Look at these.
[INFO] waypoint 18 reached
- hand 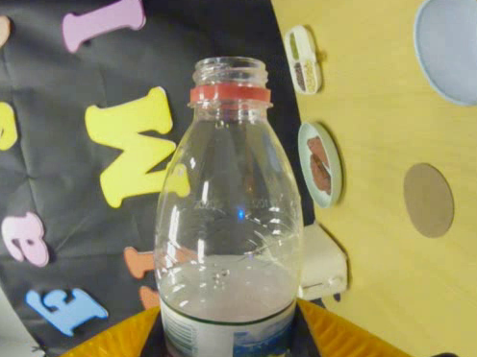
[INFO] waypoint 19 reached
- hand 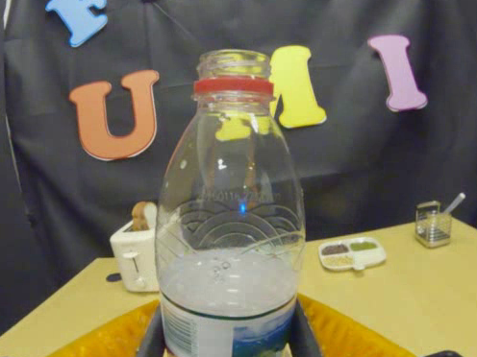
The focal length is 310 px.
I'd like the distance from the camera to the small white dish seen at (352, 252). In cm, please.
Around 69.1 centimetres.

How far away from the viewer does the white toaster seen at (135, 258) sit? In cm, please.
Around 62.6 centimetres.

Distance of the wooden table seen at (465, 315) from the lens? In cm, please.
Around 35.0 centimetres.

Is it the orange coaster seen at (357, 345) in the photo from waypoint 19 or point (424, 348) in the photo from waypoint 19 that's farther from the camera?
Point (424, 348) in the photo from waypoint 19.

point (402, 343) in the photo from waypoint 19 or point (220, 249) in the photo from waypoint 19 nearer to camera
Point (220, 249) in the photo from waypoint 19.

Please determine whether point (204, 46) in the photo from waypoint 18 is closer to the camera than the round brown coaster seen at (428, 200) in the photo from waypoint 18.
No.

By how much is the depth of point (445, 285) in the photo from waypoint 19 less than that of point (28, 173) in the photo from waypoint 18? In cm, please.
49.0 centimetres.

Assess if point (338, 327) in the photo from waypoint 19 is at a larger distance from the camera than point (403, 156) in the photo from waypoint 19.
No.

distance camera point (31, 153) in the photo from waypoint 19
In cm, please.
Around 91.9 centimetres.

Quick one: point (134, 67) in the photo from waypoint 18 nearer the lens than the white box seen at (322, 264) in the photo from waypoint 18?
No.

